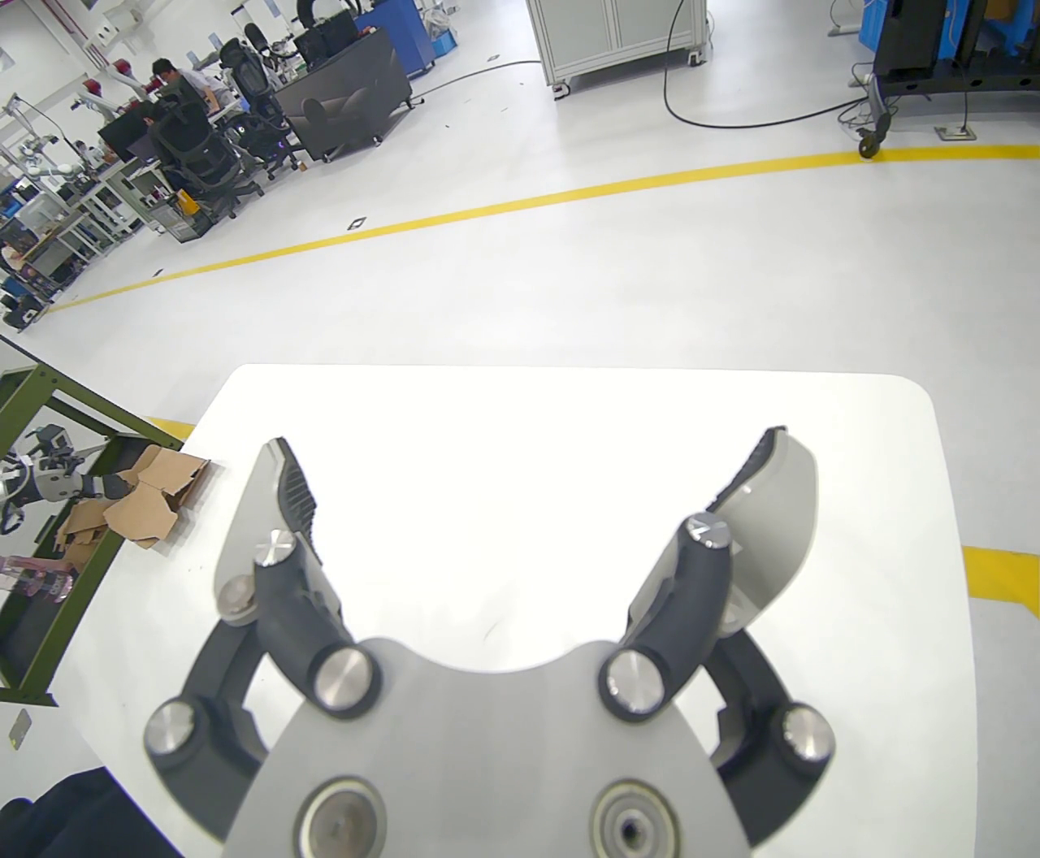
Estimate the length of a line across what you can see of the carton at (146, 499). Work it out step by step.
Physical size: about 14.6 cm
Edge pixels: (126, 539), (173, 450)
Size in pixels = sqrt((173 - 126)^2 + (539 - 450)^2) = 101 px
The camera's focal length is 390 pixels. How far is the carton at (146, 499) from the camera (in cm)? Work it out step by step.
Distance = focal length * physical size / size in pixels = 390 * 14.6 / 101 = 56.4 cm
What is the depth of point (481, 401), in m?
0.490
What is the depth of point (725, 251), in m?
1.282
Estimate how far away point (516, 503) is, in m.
0.402
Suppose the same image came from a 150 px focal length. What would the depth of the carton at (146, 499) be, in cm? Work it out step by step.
Distance = focal length * physical size / size in pixels = 150 * 14.6 / 101 = 21.7 cm
